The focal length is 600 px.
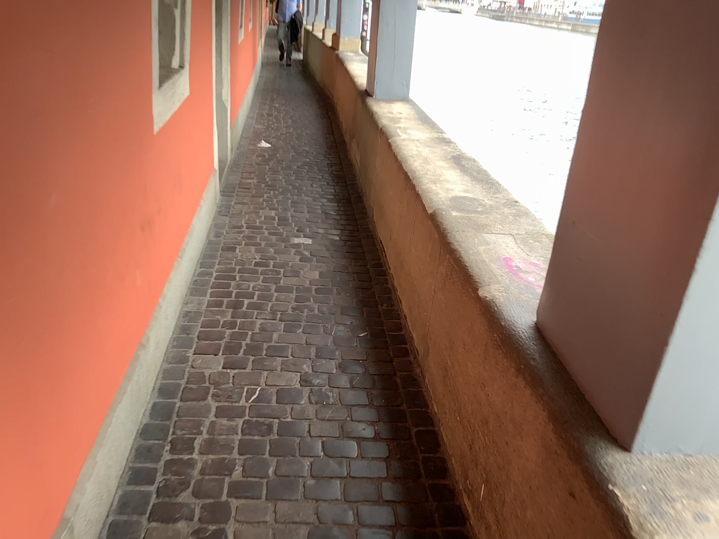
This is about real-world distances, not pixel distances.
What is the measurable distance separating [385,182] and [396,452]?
190cm

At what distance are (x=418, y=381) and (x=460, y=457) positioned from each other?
20.4 inches

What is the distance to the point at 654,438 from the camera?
108cm

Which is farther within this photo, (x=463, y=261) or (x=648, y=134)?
(x=463, y=261)

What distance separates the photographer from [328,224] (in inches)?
153

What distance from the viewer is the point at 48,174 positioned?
1128 millimetres

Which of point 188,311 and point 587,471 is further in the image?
point 188,311

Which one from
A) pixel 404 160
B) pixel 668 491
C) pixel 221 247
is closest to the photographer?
pixel 668 491

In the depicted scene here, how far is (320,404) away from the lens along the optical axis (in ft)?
6.93

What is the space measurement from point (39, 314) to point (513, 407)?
1.03 metres

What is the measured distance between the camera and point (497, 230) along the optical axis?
215cm

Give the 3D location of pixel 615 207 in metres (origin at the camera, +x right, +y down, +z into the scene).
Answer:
(0.50, -0.12, 1.15)

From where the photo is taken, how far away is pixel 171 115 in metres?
2.38

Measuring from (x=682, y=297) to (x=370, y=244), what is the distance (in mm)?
2653

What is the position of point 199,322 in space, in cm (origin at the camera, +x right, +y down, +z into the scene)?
(-66, 23, 257)

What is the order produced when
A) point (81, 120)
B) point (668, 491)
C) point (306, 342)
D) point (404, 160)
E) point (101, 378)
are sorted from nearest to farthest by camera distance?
point (668, 491) < point (81, 120) < point (101, 378) < point (306, 342) < point (404, 160)

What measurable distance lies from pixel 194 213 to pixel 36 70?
1930 mm

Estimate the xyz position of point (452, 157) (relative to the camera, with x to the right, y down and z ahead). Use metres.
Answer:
(0.51, -0.59, 3.12)

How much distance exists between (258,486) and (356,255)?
188cm

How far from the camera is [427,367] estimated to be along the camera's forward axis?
2250 mm

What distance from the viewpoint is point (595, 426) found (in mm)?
1167

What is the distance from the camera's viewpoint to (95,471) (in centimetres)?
148

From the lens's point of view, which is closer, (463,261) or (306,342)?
(463,261)
